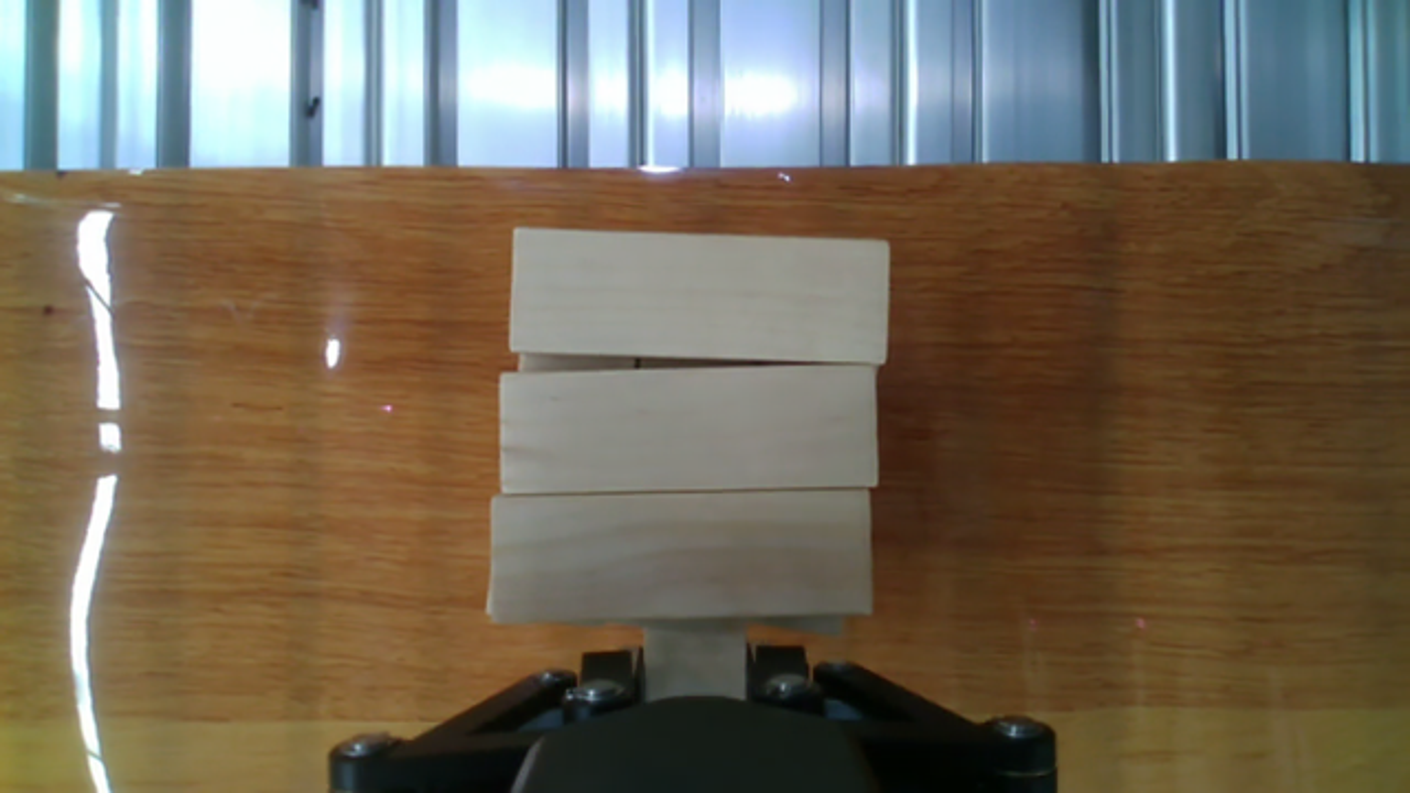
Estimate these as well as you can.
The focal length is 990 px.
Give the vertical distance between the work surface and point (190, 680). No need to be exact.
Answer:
Its height is 0 mm.
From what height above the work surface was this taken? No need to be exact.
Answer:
The camera is at 297 mm.
